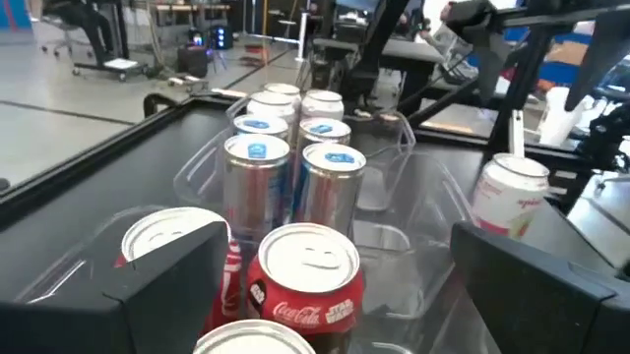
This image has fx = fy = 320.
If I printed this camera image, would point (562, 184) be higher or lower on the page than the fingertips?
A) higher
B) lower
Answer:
A
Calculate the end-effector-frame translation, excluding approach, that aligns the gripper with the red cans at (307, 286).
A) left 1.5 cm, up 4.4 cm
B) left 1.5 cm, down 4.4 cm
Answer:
B
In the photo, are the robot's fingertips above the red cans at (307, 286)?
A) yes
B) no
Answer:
A
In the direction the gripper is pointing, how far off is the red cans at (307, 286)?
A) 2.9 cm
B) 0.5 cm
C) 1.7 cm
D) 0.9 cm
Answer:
A
